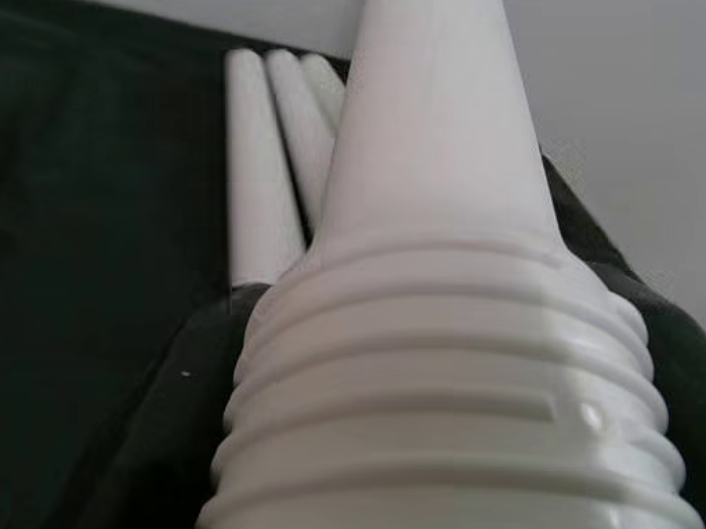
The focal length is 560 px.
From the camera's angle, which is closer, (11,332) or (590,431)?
(590,431)

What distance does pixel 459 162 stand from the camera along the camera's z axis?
7.2 cm

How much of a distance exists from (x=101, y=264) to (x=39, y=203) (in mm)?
47

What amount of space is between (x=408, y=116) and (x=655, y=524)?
57 mm

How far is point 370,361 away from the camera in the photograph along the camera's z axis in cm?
6.3

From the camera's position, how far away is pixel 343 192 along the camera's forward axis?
75 mm

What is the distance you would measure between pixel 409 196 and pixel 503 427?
2.9 centimetres

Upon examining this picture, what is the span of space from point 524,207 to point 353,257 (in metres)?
0.023

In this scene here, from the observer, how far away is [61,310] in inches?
7.66

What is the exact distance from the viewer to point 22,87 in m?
0.302

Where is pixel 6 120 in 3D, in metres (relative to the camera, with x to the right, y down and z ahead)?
(-0.171, -0.071, 0.275)

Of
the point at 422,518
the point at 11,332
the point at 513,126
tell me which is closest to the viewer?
the point at 422,518

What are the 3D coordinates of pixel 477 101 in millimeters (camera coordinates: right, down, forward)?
(18, -24, 80)

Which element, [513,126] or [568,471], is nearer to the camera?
[568,471]

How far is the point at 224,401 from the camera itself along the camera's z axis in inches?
2.66

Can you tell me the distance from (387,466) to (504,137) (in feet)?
0.154

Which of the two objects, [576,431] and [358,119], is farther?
[358,119]

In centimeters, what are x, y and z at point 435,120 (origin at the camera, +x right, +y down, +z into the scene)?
(1.2, -2.0, 7.7)

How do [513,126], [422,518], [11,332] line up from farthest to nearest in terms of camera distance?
[11,332] > [513,126] > [422,518]

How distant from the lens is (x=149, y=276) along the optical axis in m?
0.215

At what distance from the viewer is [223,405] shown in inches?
2.66

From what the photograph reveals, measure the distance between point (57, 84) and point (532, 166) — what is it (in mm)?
319

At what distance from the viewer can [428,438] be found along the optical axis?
0.185ft
